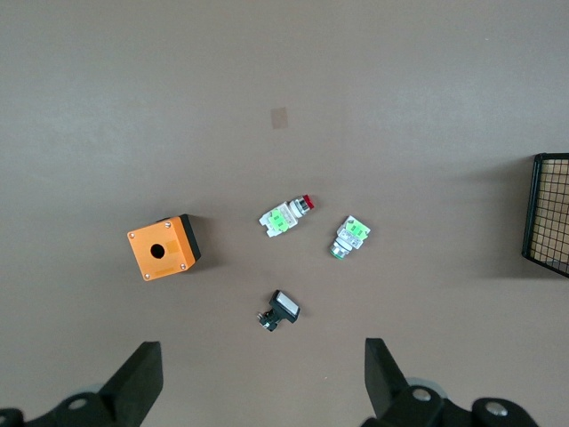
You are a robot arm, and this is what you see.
Let me know the depth of the spot at column 63, row 396. Answer in m. No need to be exact. Answer: The depth is 0.63 m.
the depth at the spot at column 247, row 393? Answer in m. No need to be exact. Answer: Its depth is about 0.60 m.
how far between the spot at column 145, row 60 and the spot at column 247, row 393
Answer in m. No need to be exact. Answer: I get 0.57 m.
The spot at column 442, row 293: less than 0.4 m from camera? Answer: No
Please report the distance between the lens and the spot at column 469, row 36. Answer in m. No need to be exact. Answer: It's roughly 0.48 m from the lens.
